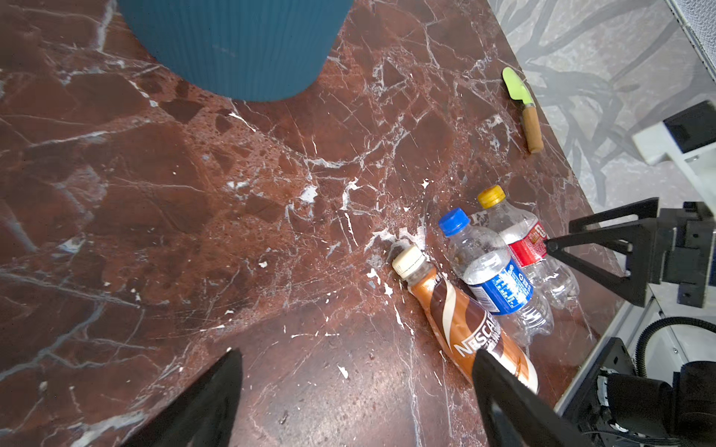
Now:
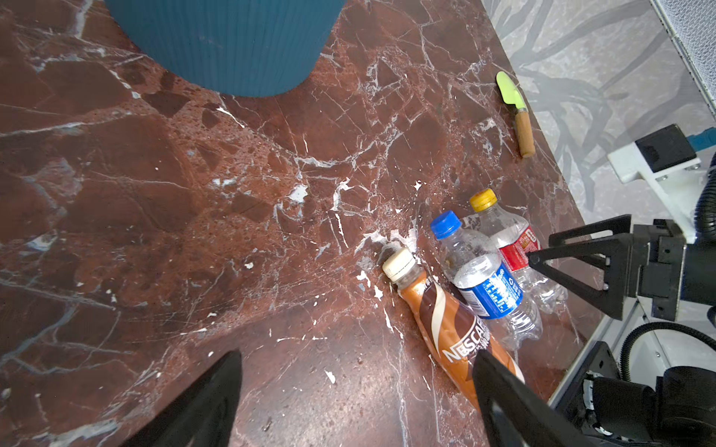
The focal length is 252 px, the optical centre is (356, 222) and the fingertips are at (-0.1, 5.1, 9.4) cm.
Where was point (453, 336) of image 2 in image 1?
[464, 331]
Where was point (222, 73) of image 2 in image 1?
[233, 79]
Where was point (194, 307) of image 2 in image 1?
[212, 305]
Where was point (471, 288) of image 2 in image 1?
[480, 284]
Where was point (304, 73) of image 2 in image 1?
[312, 76]
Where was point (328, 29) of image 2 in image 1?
[334, 32]
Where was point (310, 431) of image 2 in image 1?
[325, 424]
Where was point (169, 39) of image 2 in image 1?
[185, 50]
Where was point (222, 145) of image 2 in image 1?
[235, 148]
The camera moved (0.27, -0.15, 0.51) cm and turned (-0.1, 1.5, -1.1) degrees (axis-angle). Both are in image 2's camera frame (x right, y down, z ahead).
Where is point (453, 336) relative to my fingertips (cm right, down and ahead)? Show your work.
Same point in image 1: (464, 331)
Lens distortion: small
Without the rotation = (464, 331) rotated by (0.1, -1.5, 1.1) degrees = (454, 331)
Disparity in y = 331 - 336 = -5 px, too small to triangulate
Estimated depth ≈ 22.7 cm
Right of the camera ≈ 8.8 cm
Down from the camera ≈ 9.7 cm
Offset = (right, down, depth) - fingertips = (8.8, 9.7, 22.7) - (-0.1, 5.1, 9.4) = (8.9, 4.6, 13.3) cm
Between the fingers? no
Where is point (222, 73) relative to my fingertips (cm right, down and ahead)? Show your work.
Same point in image 1: (233, 79)
Lens distortion: small
Without the rotation = (233, 79) rotated by (0.1, -1.5, 1.1) degrees = (227, 74)
Disparity in x = 227 - 222 = 5 px, too small to triangulate
Estimated depth ≈ 21.5 cm
Right of the camera ≈ -11.5 cm
Down from the camera ≈ -12.0 cm
Offset = (right, down, depth) - fingertips = (-11.5, -12.0, 21.5) - (-0.1, 5.1, 9.4) = (-11.4, -17.1, 12.1) cm
Between the fingers? no
